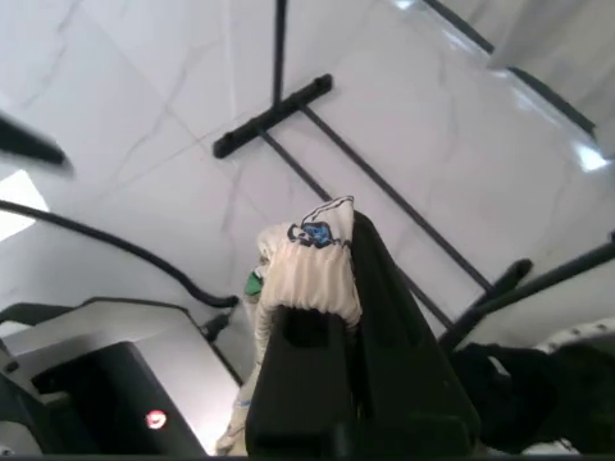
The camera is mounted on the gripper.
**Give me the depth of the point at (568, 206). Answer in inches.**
44.1in

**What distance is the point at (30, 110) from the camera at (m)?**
1.047m

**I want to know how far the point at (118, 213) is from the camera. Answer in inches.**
37.9in

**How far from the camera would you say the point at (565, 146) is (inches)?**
47.2in

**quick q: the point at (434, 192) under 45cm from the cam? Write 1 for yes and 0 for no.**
0

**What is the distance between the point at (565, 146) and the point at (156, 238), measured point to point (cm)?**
115.8cm

